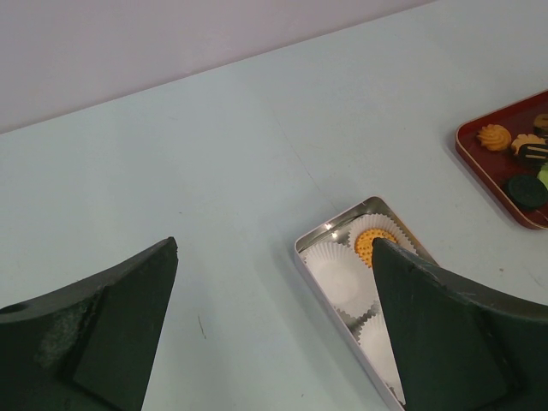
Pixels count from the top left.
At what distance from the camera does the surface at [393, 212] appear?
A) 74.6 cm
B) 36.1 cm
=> B)
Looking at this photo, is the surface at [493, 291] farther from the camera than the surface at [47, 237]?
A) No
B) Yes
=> A)
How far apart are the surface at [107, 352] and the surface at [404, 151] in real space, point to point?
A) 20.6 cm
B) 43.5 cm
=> B)
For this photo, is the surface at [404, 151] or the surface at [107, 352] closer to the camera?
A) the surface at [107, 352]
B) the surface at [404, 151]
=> A)
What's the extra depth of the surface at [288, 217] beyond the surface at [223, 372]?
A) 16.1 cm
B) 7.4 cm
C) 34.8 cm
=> B)
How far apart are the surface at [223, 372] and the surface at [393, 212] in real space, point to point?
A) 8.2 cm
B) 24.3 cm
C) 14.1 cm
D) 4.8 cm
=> B)
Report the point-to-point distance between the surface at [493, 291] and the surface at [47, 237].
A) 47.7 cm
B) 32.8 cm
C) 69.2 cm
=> A)
